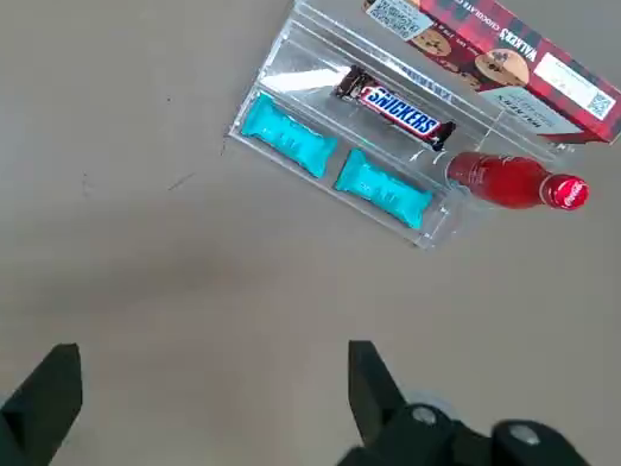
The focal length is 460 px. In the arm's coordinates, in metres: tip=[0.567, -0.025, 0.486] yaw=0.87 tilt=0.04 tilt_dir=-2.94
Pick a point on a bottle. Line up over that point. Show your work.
Bottle: at (509, 181)
Going straight down, the gripper lands at: (248, 189)
Offset right in the picture ≈ 0.250 m
Offset up in the picture ≈ 0.028 m
Picture right, in the arm's axes = (cos(yaw), sin(yaw)) = (cos(0.87), sin(0.87)) = (0.645, 0.764)
Picture up, in the arm's axes = (-sin(yaw), cos(yaw)) = (-0.764, 0.645)
Move = offset right · picture right + offset up · picture up = 0.250 · (0.645, 0.764) + 0.028 · (-0.764, 0.645) = (0.140, 0.209) m
Target = tip + move = (0.567, -0.025) + (0.140, 0.209) = (0.707, 0.184) m
Length of the move = √(0.140² + 0.209²) = 0.252 m
Lined up before the move (within 0.02 m)? 0.252 ≥ 0.02, so no
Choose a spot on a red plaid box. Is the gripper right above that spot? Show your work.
Red plaid box: at (423, 1)
Going straight down, the gripper lands at: (248, 189)
Offset right in the picture ≈ 0.152 m
Offset up in the picture ≈ 0.182 m
Picture right, in the arm's axes = (cos(yaw), sin(yaw)) = (cos(0.87), sin(0.87)) = (0.645, 0.764)
Picture up, in the arm's axes = (-sin(yaw), cos(yaw)) = (-0.764, 0.645)
Move = offset right · picture right + offset up · picture up = 0.152 · (0.645, 0.764) + 0.182 · (-0.764, 0.645) = (-0.041, 0.234) m
Target = tip + move = (0.567, -0.025) + (-0.041, 0.234) = (0.526, 0.209) m
Length of the move = √((-0.041)² + 0.234²) = 0.238 m
Lined up (within 0.02 m)? 0.238 ≥ 0.02, so no
